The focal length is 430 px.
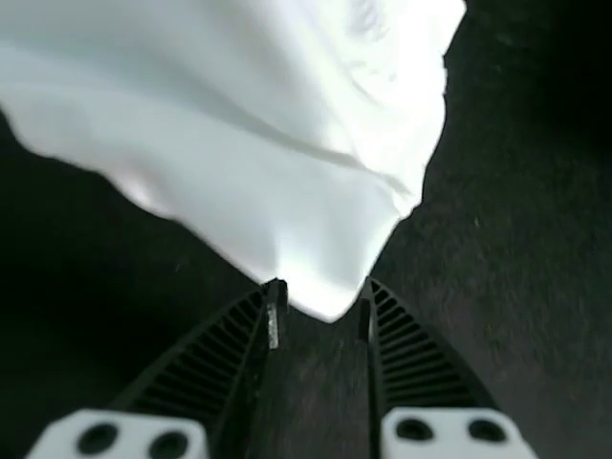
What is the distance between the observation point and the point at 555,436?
21.1 centimetres

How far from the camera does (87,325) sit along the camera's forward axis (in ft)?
0.632

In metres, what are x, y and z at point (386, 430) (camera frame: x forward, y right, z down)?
(0.074, 0.015, 0.035)

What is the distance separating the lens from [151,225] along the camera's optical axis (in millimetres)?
178

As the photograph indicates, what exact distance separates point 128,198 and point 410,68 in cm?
11.8

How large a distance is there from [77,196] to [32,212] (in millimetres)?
20

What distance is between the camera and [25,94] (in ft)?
0.507

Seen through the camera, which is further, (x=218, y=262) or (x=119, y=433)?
(x=218, y=262)

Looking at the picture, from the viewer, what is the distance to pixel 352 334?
0.635 ft

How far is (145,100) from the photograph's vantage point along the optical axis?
0.154 m

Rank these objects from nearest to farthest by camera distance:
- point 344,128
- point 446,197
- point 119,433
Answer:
point 119,433 → point 344,128 → point 446,197

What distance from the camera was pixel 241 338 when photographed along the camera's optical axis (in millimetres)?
107

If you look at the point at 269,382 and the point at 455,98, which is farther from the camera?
the point at 269,382

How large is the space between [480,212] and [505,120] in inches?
1.46

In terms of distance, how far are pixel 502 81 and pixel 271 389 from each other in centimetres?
16.2

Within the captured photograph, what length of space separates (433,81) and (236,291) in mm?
114

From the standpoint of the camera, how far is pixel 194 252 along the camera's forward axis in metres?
0.182

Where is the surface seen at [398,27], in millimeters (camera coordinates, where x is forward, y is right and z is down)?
(147, 33, -66)

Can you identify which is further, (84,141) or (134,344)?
(134,344)

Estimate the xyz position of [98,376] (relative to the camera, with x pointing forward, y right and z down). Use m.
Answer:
(0.200, -0.093, 0.070)

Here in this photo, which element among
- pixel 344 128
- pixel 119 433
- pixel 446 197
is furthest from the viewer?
pixel 446 197

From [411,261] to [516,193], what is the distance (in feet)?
0.162

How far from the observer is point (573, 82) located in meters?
0.162
